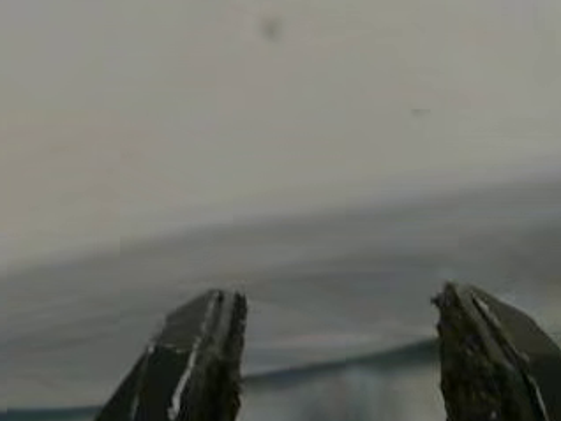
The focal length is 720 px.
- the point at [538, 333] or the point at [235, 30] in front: The point at [538, 333].
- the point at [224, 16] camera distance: 39 cm.
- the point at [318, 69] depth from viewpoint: 38 cm.
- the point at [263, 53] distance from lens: 38 cm.
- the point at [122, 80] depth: 37 cm.
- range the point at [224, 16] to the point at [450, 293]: 31 cm.
